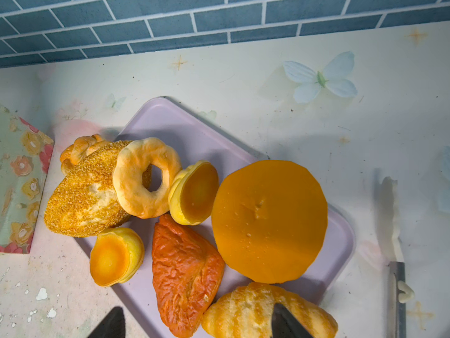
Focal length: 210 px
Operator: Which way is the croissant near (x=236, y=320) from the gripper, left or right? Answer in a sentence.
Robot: The lateral correction needed for the croissant near (x=236, y=320) is to the right.
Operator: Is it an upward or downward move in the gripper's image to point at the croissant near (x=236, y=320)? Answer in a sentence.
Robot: To be aimed dead at the croissant near (x=236, y=320), I should move in my camera view down.
